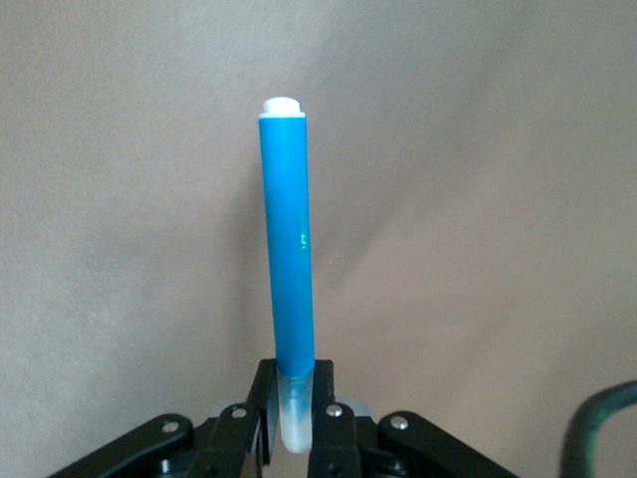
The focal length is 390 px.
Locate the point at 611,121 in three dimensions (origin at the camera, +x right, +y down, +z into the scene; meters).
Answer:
(0.194, -0.079, 0.254)

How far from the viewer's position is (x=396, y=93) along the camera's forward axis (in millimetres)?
217

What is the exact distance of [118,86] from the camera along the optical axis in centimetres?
18.5

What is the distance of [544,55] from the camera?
233 mm

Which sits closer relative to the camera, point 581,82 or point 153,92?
point 153,92

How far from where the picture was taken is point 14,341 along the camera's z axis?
0.198 meters

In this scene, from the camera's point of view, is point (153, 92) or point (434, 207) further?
point (434, 207)

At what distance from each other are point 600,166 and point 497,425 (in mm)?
200

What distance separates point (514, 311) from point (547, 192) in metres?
0.084

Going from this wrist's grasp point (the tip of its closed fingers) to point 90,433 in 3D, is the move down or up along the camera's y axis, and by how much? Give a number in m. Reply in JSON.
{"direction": "down", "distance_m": 0.050}

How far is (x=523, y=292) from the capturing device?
0.873 feet

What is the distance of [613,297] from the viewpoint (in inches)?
11.30

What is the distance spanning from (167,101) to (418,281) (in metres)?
0.177

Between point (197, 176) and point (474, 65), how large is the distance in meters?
0.171

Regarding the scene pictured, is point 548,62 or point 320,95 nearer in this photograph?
point 320,95

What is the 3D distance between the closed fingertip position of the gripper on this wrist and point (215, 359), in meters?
0.080

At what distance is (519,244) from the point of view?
0.257 metres

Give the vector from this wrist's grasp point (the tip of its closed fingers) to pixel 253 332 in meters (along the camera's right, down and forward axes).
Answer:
(-0.029, -0.006, 0.063)

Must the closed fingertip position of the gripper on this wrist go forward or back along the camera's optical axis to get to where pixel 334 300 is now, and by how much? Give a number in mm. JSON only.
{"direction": "forward", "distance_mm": 71}

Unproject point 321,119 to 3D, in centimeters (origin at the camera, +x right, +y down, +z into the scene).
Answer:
(0.1, -6.7, 21.1)

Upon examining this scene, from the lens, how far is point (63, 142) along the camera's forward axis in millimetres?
185

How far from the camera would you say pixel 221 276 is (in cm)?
21.6

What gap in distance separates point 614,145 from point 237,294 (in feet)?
0.878

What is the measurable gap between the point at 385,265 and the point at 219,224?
10.2cm

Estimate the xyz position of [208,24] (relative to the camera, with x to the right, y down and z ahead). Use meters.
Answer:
(-0.055, -0.107, 0.189)

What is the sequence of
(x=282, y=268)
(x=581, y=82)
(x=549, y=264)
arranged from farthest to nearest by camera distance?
(x=549, y=264)
(x=581, y=82)
(x=282, y=268)

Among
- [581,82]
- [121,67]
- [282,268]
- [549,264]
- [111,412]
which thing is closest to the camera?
[282,268]
